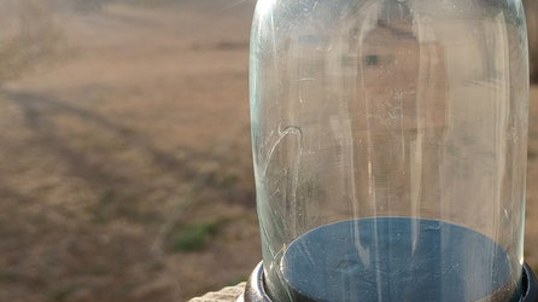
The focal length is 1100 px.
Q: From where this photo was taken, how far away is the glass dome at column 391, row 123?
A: 329 mm
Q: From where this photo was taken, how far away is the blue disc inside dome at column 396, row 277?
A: 311 mm
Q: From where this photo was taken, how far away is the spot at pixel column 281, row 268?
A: 315 mm
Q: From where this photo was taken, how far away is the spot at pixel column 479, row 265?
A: 314 mm
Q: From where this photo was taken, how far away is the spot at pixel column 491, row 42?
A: 318 mm
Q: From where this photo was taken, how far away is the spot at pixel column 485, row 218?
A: 344 mm
